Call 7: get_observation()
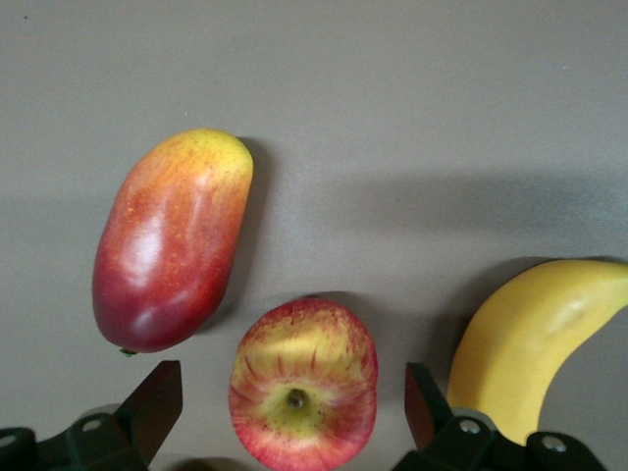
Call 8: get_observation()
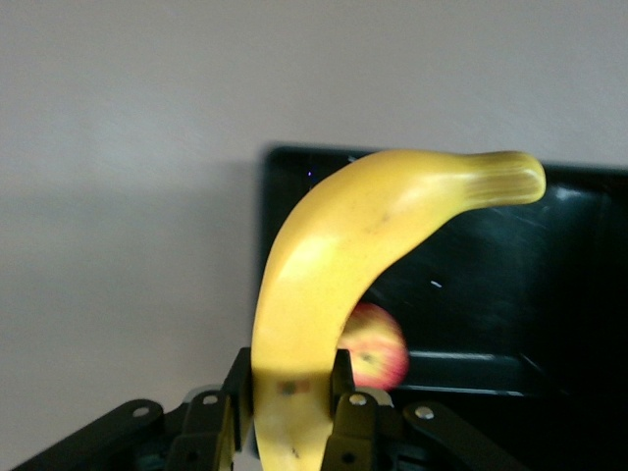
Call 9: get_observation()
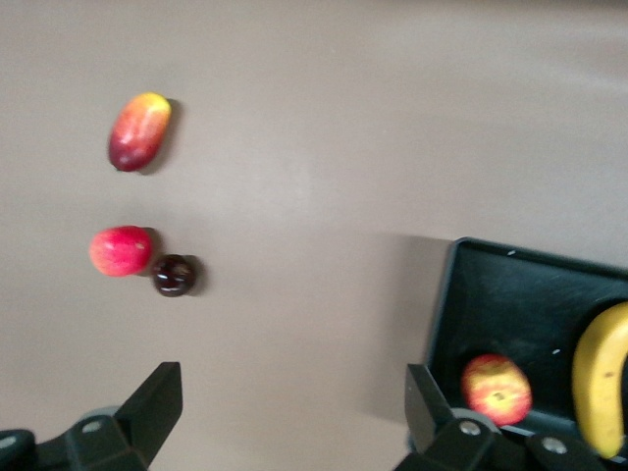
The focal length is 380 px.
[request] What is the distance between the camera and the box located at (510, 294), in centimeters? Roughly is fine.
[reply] 47
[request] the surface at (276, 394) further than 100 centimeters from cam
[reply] No
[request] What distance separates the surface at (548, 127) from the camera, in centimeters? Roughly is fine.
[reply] 45
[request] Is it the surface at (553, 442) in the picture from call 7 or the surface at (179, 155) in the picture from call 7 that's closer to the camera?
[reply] surface at (553, 442) in the picture from call 7
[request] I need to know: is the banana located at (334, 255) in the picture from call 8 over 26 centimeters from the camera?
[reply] No
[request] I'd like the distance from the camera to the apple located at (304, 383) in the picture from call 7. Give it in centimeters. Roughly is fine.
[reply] 15
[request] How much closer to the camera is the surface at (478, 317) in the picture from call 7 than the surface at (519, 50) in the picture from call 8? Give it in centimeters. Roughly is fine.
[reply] 14
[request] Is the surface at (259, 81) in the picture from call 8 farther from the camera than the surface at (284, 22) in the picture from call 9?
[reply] No
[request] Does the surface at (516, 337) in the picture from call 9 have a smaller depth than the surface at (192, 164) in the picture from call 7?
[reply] No
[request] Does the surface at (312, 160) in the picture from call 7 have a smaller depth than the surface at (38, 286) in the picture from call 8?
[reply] Yes
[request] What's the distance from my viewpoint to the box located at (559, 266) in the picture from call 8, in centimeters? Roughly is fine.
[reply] 36
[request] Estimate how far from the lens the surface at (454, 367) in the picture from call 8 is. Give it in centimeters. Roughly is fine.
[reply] 38
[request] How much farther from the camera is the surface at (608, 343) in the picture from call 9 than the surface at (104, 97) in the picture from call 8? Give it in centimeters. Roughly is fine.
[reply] 7
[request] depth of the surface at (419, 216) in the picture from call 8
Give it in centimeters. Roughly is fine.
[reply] 12
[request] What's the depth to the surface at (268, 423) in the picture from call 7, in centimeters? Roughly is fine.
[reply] 16
